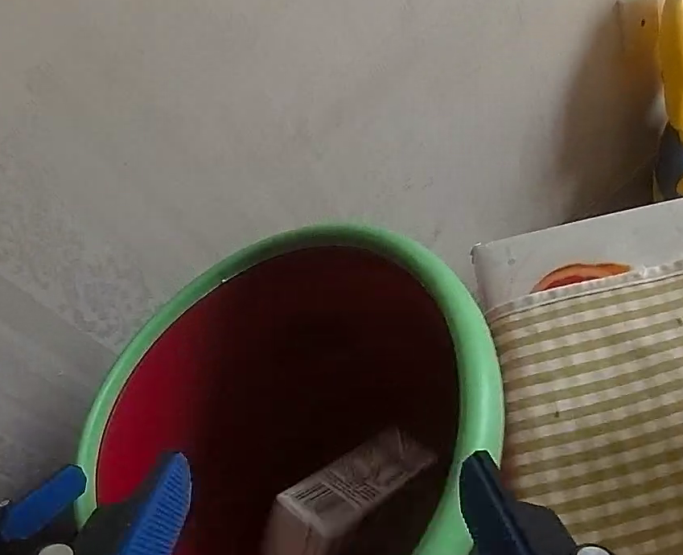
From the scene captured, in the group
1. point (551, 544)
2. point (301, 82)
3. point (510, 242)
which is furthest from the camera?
point (301, 82)

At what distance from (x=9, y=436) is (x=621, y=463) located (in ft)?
1.85

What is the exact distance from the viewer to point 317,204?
17.93 inches

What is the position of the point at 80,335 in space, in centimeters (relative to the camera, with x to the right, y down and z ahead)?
(-24.5, 5.0, 41.8)

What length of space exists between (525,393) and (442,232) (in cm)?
36.4

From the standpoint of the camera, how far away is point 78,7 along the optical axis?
10.35 inches

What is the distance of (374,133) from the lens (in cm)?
43.5

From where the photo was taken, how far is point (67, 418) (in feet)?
1.52

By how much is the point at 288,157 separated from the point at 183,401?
218 mm

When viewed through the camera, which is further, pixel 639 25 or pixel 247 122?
pixel 639 25

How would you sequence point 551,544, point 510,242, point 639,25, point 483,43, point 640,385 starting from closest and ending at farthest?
point 551,544, point 640,385, point 510,242, point 483,43, point 639,25

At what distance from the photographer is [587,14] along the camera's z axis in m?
0.45

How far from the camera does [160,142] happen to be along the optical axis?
0.35m

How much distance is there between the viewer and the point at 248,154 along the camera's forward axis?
0.39 metres

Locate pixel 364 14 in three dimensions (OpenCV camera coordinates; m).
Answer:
(0.019, -0.215, 0.361)

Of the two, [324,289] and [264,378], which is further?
[264,378]

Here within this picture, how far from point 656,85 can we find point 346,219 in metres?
0.51

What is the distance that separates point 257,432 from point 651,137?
688 millimetres

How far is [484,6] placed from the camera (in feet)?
1.31

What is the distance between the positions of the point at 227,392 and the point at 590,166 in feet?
1.80

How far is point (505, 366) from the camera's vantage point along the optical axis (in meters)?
0.21

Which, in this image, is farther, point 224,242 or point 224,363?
point 224,242

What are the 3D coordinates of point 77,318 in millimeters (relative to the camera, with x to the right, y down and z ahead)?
(-241, 33, 406)
